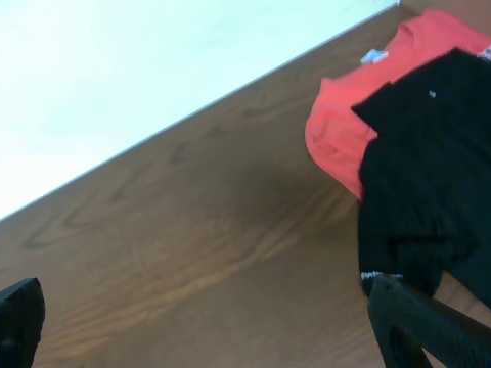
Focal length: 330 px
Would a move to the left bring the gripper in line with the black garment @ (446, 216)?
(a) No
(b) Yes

(a)

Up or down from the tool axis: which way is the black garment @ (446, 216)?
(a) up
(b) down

(b)

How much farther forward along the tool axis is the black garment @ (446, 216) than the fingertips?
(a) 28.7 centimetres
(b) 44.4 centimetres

(a)

